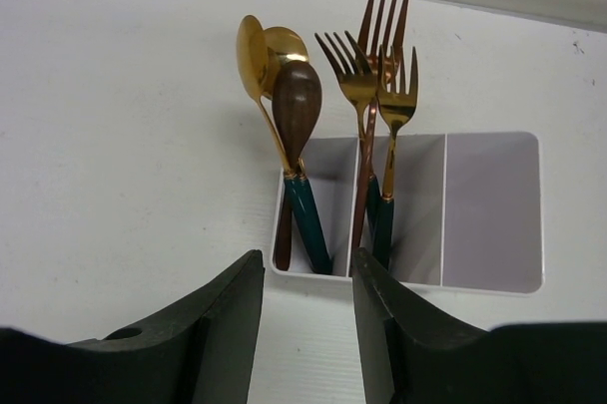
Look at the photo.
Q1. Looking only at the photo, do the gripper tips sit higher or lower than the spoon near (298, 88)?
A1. lower

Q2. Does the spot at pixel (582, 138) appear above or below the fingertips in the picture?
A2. above

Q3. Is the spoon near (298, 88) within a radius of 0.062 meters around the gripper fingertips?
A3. no

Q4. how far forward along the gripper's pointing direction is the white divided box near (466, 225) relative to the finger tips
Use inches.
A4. approximately 4.9 inches

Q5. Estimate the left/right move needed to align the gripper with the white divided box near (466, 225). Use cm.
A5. right by 13.1 centimeters

